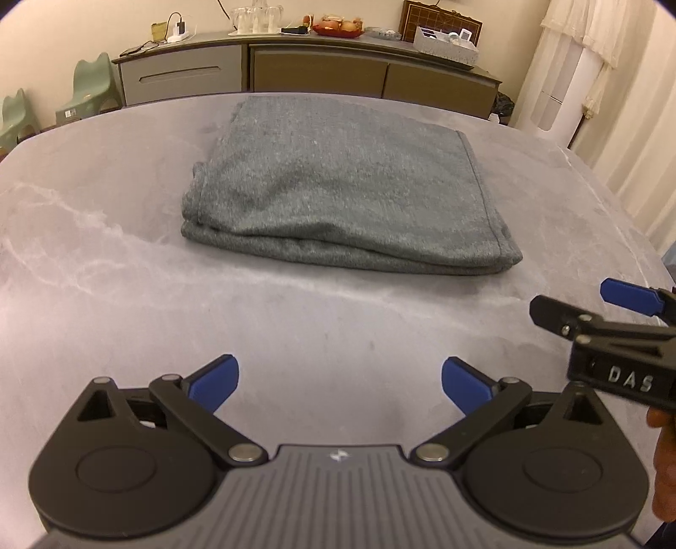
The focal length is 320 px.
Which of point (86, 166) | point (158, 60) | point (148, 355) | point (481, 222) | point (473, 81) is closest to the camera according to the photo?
point (148, 355)

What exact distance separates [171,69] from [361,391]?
152.1 cm

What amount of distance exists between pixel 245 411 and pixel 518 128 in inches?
76.62

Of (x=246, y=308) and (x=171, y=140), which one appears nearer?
(x=246, y=308)

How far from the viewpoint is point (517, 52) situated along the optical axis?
1.263 meters

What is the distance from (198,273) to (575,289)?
339 millimetres

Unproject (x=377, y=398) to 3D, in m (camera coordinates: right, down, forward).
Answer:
(0.021, 0.063, 0.172)

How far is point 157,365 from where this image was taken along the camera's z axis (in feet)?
0.541

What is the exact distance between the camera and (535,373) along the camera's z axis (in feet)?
0.628

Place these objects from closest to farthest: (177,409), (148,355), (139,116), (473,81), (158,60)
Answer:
(177,409) → (148,355) → (139,116) → (158,60) → (473,81)

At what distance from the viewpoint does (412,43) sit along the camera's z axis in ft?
3.985

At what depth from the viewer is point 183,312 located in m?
0.190

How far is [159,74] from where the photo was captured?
100.1cm

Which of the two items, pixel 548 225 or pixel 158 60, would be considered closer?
pixel 548 225

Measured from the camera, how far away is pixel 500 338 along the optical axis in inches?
8.13

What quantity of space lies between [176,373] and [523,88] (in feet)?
6.545

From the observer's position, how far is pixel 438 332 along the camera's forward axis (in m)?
0.204

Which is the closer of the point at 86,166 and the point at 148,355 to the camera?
the point at 148,355

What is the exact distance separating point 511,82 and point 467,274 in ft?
6.455

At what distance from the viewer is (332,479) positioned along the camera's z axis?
5.4 centimetres

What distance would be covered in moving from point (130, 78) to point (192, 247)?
1472 millimetres

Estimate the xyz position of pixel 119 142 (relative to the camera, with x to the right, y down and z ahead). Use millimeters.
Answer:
(-306, -203, 325)

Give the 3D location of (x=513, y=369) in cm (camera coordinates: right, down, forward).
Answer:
(12.1, 5.7, 19.2)
